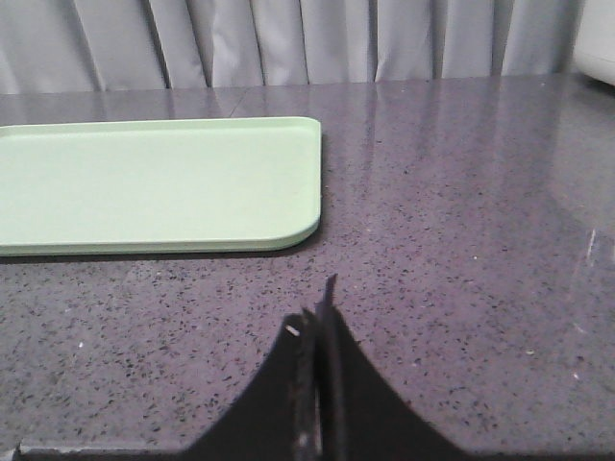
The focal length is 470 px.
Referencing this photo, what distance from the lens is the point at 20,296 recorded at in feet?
0.894

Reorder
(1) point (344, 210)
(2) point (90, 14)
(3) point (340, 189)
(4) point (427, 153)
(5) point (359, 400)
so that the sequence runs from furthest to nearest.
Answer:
1. (2) point (90, 14)
2. (4) point (427, 153)
3. (3) point (340, 189)
4. (1) point (344, 210)
5. (5) point (359, 400)

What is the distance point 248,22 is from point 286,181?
0.411m

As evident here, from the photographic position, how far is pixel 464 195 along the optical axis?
36.0 cm

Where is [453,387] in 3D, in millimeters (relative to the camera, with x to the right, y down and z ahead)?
(62, 71, 200)

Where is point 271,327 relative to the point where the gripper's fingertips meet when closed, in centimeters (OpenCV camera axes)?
(-2.0, 2.2, 12.2)

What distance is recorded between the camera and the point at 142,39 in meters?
0.712

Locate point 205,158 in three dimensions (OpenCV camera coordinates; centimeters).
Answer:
(-9.4, -5.7, 45.0)

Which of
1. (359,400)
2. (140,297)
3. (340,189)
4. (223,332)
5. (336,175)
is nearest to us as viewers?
(359,400)

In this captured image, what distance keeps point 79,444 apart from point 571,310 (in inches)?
9.10

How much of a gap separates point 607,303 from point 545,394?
3.12 inches

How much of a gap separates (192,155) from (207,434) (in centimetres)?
41.3

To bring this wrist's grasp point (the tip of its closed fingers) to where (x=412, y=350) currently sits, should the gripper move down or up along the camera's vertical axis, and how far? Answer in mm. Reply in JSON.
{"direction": "down", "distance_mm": 29}

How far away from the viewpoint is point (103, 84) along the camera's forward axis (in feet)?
2.457

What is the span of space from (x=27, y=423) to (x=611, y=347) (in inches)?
10.01

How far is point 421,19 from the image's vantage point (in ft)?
2.264

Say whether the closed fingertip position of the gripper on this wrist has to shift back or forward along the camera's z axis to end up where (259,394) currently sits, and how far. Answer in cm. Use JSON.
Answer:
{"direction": "back", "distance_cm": 3.8}

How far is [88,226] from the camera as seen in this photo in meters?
0.334

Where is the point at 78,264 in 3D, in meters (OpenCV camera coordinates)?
(-0.142, 0.028, 0.299)

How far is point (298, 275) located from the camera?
278 mm

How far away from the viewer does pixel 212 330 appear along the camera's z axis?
0.781 ft

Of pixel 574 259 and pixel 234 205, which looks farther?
pixel 234 205

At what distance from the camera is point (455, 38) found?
2.295 ft

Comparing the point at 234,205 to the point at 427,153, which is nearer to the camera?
the point at 234,205

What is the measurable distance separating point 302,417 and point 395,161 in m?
0.375

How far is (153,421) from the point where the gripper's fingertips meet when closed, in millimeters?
111

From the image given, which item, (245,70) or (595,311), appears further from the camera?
(245,70)
